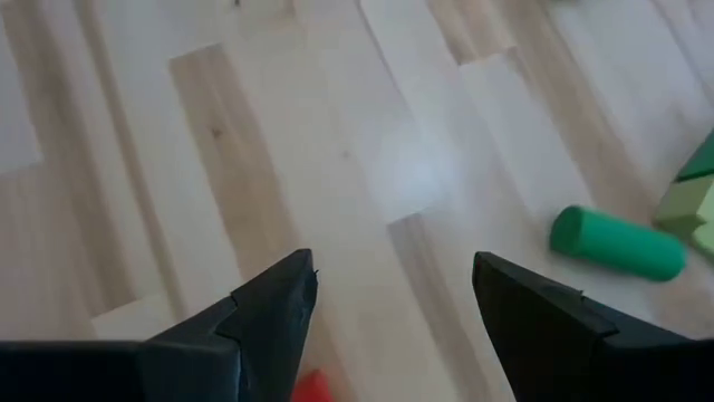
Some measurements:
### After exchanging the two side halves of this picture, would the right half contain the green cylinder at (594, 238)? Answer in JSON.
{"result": "no"}

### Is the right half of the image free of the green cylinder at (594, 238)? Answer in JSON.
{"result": "no"}

